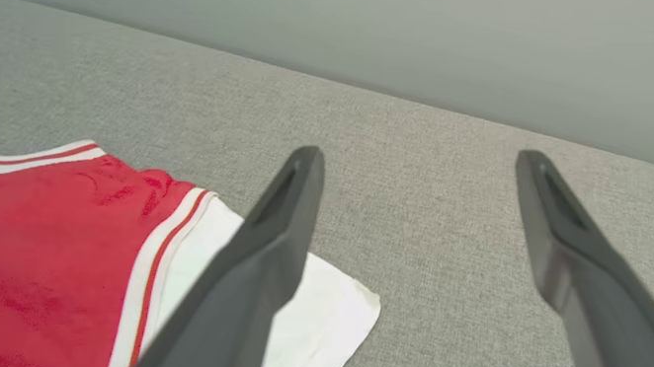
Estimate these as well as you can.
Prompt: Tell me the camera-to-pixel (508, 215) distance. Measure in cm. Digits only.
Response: 32.4

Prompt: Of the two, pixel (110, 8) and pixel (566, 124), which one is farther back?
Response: pixel (110, 8)

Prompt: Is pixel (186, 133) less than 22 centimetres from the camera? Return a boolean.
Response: false

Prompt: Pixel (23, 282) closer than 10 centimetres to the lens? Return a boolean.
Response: false

